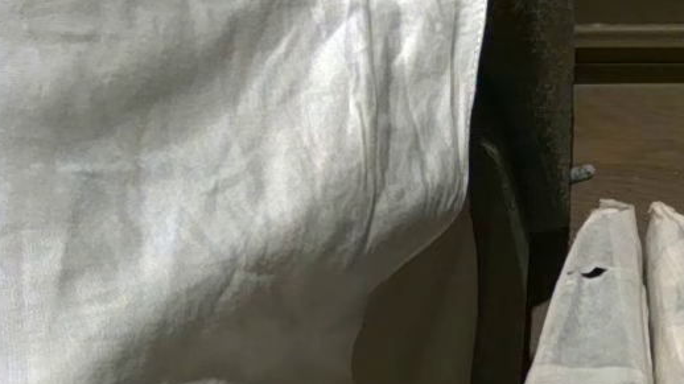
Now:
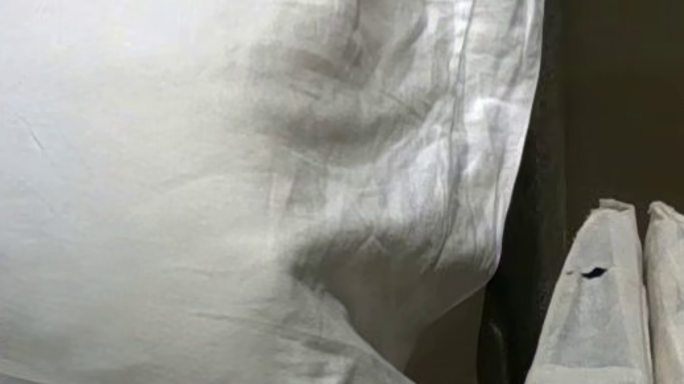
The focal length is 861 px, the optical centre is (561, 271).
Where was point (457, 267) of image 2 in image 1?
[402, 229]
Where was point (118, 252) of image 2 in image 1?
out of view
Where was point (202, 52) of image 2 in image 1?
out of view
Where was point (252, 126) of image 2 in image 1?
out of view
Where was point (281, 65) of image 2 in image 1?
out of view
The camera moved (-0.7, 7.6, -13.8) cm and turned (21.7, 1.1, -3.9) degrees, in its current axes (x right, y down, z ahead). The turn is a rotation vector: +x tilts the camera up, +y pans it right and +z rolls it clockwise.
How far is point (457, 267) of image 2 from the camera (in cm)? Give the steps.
In image 1: (402, 229)
Lens distortion: small
Corrected for the turn = (402, 229) rotated by (-21.7, -1.1, 3.9) degrees = (367, 554)
Parallax in y = 554 - 267 = 287 px
Pixels from centre = 554 - 271 = 283 px
Depth = (focal length · move down - pixels from centre · move ahead) / parallax = (861 · 7.6 - 283 · (-13.8)) / 287 = (6543.6 - (-3905.4)) / 287 = 10449 / 287 = 36.4 cm
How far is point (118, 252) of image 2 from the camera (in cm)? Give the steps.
In image 1: out of view, so can't triangulate
Depth by eye ≈ 25.9 cm
